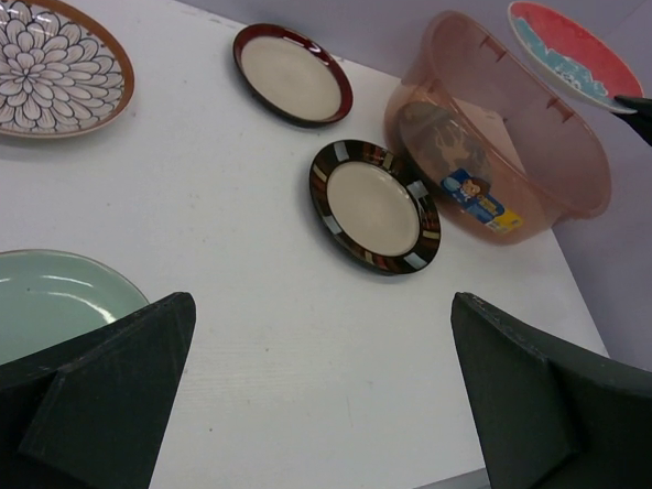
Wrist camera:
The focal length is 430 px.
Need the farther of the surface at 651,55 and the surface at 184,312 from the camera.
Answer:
the surface at 651,55
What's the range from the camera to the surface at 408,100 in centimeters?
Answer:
66.6 cm
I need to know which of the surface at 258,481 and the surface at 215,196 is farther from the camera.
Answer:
the surface at 215,196
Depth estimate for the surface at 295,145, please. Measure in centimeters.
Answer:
61.4 cm
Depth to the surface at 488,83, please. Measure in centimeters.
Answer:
84.7 cm
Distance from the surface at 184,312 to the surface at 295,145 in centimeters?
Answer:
49.9 cm
